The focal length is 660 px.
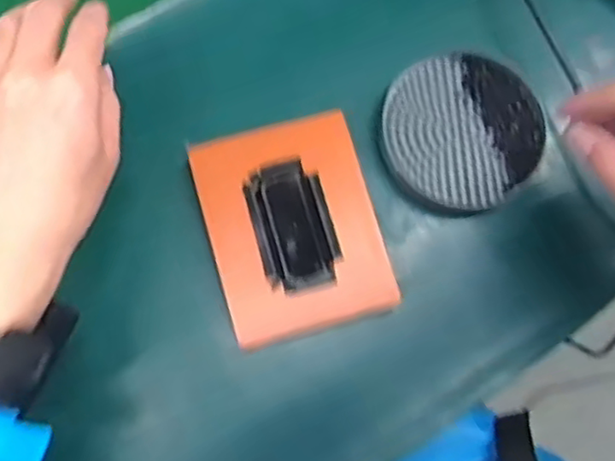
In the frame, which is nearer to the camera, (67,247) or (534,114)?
(67,247)

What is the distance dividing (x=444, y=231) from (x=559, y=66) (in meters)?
0.142

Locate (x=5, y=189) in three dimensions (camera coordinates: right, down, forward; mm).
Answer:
(-140, -19, 304)

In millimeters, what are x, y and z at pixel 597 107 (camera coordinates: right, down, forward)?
(161, -68, 369)

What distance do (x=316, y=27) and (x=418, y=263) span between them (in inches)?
7.45

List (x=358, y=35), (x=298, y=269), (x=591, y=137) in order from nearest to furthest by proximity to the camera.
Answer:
(x=591, y=137) < (x=298, y=269) < (x=358, y=35)

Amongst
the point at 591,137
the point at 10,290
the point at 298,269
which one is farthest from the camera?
the point at 298,269

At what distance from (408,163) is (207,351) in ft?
0.630

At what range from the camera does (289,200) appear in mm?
448

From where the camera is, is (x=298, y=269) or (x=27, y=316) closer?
(x=27, y=316)

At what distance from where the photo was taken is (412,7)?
0.504 meters

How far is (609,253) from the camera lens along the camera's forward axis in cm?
47.5

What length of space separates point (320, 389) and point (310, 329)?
0.061m

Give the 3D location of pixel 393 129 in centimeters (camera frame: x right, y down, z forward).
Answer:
(6.0, -7.1, 46.4)

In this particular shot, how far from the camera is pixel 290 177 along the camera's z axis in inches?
17.69

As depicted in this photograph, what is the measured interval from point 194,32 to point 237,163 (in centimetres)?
10.0

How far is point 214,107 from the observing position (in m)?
0.467

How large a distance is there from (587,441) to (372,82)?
93.2 centimetres

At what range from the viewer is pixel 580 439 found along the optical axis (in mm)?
1170

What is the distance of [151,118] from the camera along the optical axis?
44.7cm

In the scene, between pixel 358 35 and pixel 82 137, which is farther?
pixel 358 35

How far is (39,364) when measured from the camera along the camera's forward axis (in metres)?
0.300

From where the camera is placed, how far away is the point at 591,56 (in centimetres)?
49.5
